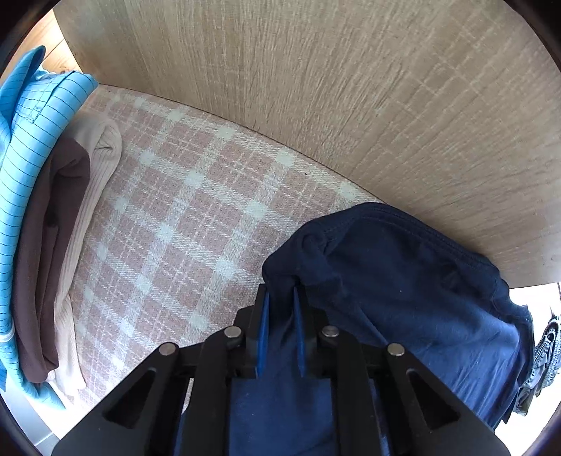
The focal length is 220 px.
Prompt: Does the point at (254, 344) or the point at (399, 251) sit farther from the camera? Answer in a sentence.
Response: That's the point at (399, 251).

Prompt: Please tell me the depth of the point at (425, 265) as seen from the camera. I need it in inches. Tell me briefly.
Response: About 6.3 in.

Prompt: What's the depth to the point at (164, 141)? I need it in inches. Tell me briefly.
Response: Approximately 6.7 in.

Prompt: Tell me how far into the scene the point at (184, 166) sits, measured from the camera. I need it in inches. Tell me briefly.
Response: 6.7 in.

